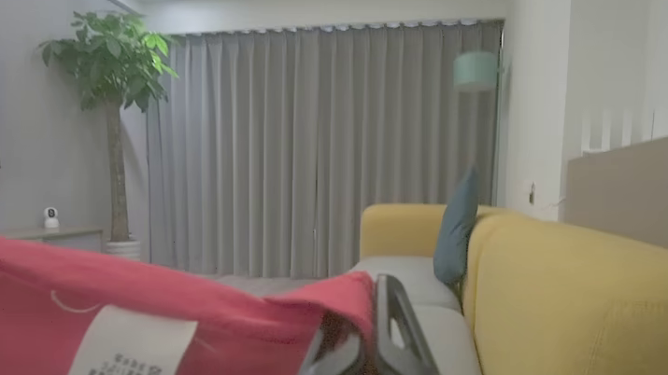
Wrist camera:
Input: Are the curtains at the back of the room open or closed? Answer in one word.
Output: Closed
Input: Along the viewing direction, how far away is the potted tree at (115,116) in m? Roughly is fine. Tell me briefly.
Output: Depth: 3.6m.
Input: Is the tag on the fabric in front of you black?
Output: No, the tag on the fabric is white.
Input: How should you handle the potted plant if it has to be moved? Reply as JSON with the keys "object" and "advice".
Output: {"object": "potted plant", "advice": "Hold it by the pot rather than the leaves, keep it upright and move it slowly so it doesn't tip."}
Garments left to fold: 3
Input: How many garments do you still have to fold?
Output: I still have 3 garments to fold.
